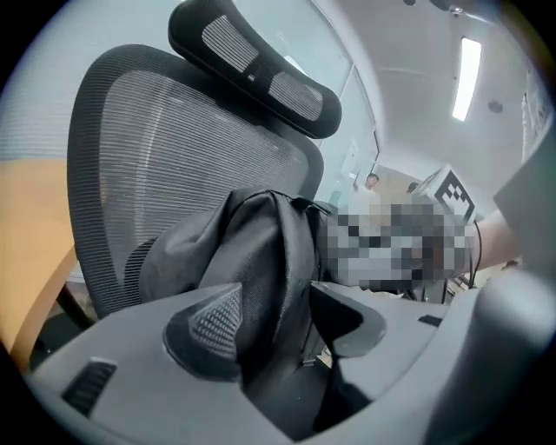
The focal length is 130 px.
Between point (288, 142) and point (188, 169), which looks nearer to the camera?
point (188, 169)

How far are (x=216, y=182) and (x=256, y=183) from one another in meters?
0.085

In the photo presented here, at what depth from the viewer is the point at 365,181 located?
2230mm

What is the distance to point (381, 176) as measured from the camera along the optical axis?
2.241m

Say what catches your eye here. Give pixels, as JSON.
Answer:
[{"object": "black fabric bag", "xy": [253, 253]}]

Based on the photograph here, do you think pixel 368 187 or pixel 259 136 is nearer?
pixel 259 136

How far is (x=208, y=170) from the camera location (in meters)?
0.203

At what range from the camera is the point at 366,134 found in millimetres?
1401

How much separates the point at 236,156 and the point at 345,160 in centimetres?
152.6

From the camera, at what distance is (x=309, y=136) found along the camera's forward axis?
0.278m

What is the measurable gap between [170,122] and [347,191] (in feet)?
6.741

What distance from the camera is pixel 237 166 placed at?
0.761ft

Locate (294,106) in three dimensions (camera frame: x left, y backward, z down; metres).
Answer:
(-0.036, -0.219, -0.235)

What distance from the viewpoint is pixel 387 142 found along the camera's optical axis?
6.824ft

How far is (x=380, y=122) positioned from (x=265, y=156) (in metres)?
2.601

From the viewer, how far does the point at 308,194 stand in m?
0.367

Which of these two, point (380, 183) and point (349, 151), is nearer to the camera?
point (349, 151)

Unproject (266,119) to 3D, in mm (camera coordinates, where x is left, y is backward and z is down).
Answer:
(23, -228, -206)
